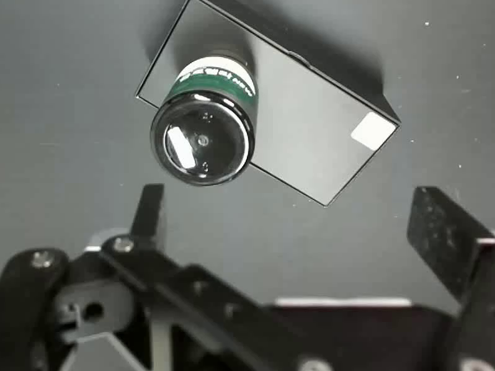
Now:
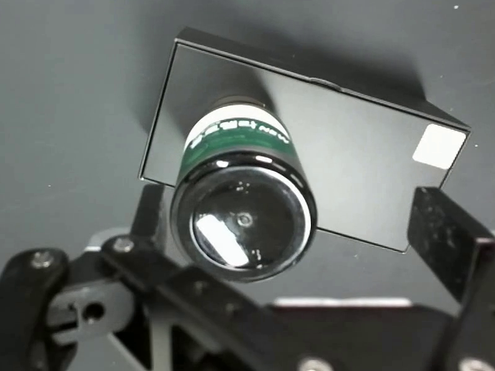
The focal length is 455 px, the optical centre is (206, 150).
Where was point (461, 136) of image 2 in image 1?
[392, 127]
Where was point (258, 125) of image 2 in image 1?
[233, 77]
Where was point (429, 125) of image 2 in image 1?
[370, 112]
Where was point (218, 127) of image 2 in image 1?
[203, 71]
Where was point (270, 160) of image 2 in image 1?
[233, 105]
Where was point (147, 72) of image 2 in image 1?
[163, 10]
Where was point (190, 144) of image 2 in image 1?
[179, 78]
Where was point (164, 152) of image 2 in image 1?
[159, 79]
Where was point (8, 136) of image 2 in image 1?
[34, 32]
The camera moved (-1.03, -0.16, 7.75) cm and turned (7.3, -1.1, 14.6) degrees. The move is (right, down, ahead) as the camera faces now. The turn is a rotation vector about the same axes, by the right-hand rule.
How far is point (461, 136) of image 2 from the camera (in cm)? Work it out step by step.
Same point in image 1: (392, 127)
Lens distortion: small
With the camera's turn undone = (392, 127) rotated by (-7.3, 1.1, -14.6) degrees = (397, 137)
Parallax in x = 397 − 461 = -64 px
Pixels from centre = 397 − 206 = 191 px
Depth = (focal length × move right − pixels from centre × move ahead) / parallax = (455 × (-1.03) − 191 × 7.75) / (-64) = (-468.65 − 1480.25) / (-64) = -1948.9 / (-64) = 30.5 cm
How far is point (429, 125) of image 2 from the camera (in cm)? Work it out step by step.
Same point in image 1: (370, 112)
Lens distortion: small
With the camera's turn undone = (370, 112) rotated by (-7.3, 1.1, -14.6) degrees = (371, 128)
Parallax in x = 371 − 429 = -58 px
Pixels from centre = 371 − 206 = 165 px
Depth = (focal length × move right − pixels from centre × move ahead) / parallax = (455 × (-1.03) − 165 × 7.75) / (-58) = (-468.65 − 1278.75) / (-58) = -1747.4 / (-58) = 30.1 cm
